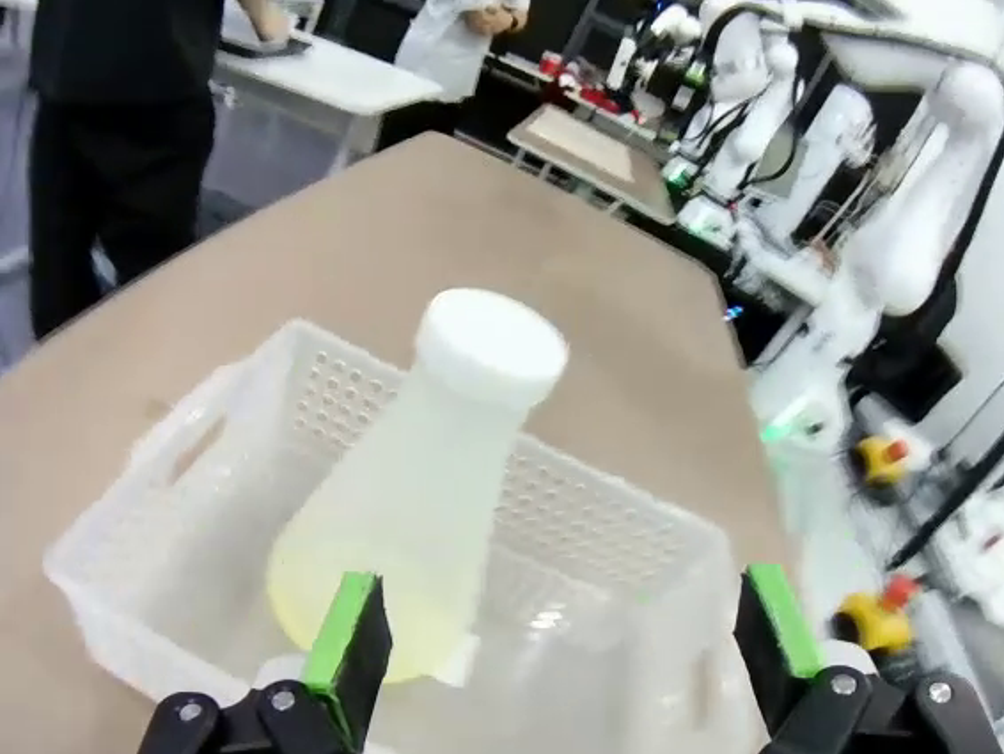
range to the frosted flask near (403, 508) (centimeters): 23.5
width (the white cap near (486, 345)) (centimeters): 5.0
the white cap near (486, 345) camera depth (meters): 0.209
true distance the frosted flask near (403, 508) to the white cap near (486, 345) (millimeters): 73
